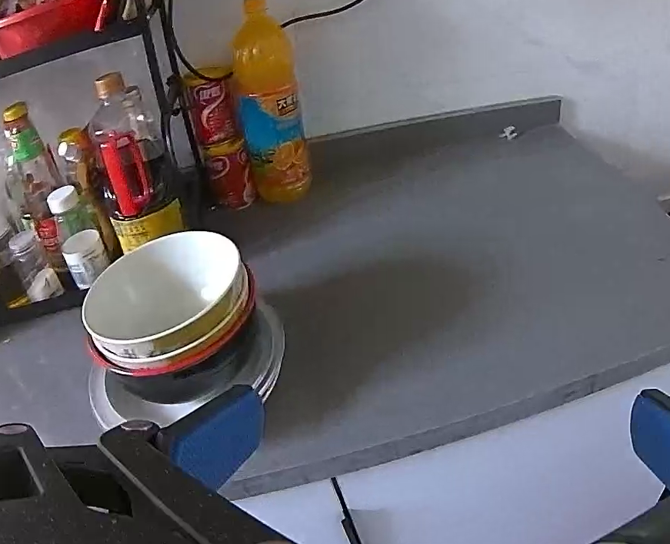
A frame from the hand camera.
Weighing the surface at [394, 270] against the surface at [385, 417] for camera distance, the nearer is the surface at [385, 417].
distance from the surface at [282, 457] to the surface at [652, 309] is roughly 41.1 centimetres
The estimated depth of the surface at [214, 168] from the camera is 79.2 centimetres.
